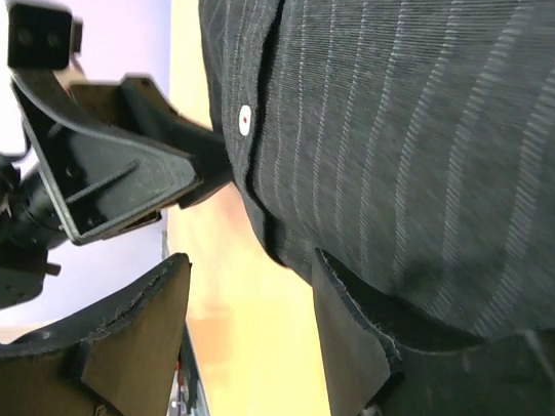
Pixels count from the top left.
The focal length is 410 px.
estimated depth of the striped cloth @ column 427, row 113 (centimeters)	10.1
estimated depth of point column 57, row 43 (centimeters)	26.6
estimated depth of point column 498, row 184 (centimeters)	8.4
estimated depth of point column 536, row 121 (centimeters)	7.7
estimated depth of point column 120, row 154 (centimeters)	21.6
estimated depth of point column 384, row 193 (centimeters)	11.5
